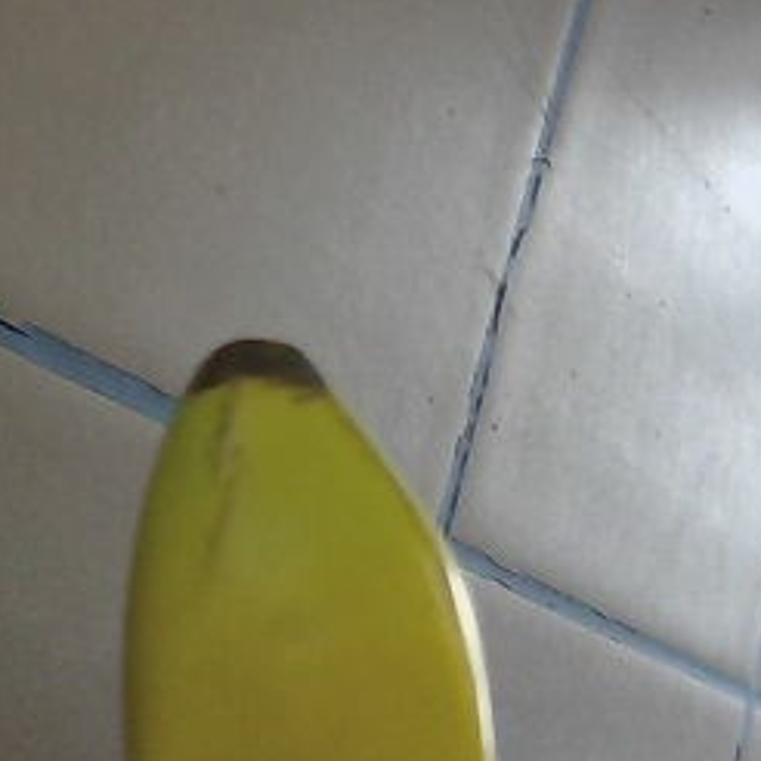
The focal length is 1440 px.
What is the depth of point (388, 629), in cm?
14.0
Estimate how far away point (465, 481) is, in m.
0.618
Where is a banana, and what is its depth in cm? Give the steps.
Location: (304, 697)
Opposite edges: (127, 648), (476, 634)
Size in the image = √((476 - 127)² + (648 - 634)²) = 349 px
True size ≈ 3.5 cm
Depth = focal length × true size / size in the image = 1440 × 3.5 / 349 = 14.4 cm
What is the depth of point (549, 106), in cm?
65.2
